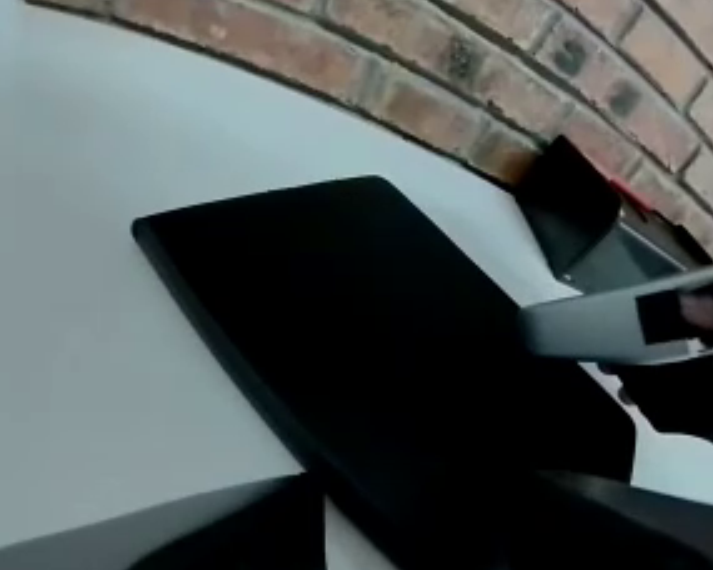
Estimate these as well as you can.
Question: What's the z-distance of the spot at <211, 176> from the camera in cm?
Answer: 19.4 cm

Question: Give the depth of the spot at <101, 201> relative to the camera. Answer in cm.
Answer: 15.2 cm

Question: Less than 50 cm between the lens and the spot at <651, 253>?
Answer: Yes

